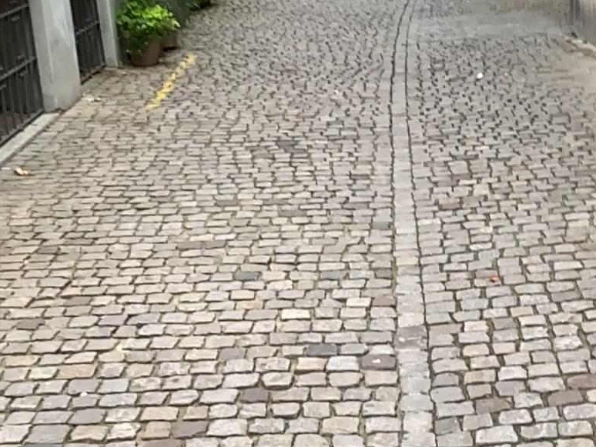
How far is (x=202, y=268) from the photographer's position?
15.5 feet

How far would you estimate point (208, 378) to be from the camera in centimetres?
374

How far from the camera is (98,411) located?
11.6 feet

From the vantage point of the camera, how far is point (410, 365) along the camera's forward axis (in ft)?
12.2

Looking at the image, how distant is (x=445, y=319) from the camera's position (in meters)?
4.05

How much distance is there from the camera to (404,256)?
471 cm

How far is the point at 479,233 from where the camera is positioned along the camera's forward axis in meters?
4.91

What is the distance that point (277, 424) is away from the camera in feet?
11.2
